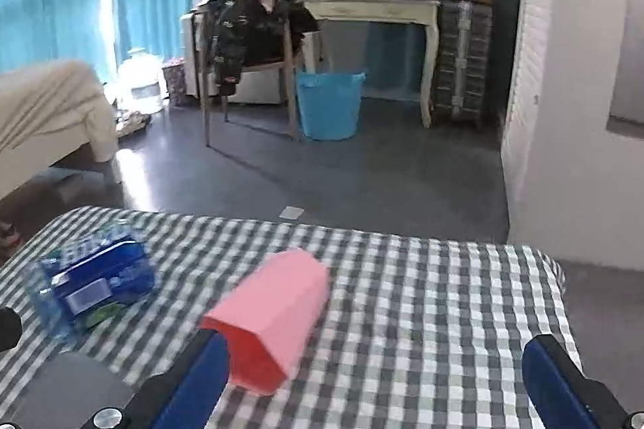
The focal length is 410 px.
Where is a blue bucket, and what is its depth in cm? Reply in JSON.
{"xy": [328, 98], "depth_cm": 189.3}
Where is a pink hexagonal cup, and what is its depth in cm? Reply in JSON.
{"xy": [268, 317], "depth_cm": 23.3}
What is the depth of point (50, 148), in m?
1.177
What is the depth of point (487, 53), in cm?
199.7
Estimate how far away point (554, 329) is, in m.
0.306
